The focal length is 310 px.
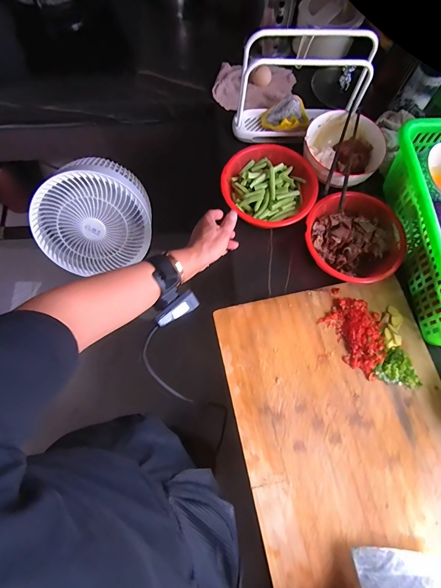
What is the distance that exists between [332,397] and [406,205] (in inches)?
14.21

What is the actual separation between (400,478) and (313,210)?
449 millimetres

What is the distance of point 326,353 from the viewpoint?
521 mm

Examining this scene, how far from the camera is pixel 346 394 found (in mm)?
503

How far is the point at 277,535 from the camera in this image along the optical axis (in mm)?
439

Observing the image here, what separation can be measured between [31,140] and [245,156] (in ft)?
2.10

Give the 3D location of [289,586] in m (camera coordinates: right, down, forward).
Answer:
(0.094, 0.398, 0.423)

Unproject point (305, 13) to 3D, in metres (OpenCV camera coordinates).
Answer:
(0.192, -0.632, 0.700)

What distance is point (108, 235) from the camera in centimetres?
67.9

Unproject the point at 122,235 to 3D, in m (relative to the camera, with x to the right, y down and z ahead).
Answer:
(-0.215, -0.128, 0.682)

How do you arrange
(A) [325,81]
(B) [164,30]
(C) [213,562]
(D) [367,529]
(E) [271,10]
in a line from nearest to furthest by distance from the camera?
1. (C) [213,562]
2. (D) [367,529]
3. (E) [271,10]
4. (A) [325,81]
5. (B) [164,30]

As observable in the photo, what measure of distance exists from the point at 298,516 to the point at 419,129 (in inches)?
25.67

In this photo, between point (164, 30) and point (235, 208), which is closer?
point (235, 208)

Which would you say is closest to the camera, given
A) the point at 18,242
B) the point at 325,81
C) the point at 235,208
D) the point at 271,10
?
the point at 235,208

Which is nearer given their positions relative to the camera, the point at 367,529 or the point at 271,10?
the point at 367,529

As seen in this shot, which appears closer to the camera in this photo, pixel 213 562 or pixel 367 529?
pixel 213 562

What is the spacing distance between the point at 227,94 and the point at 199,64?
0.29 meters

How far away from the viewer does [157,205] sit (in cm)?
81.9

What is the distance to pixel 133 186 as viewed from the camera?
655mm

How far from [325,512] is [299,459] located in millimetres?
76

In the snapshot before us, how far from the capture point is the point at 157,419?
1.567 feet

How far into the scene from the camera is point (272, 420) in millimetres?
486

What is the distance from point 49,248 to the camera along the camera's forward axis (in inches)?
26.38
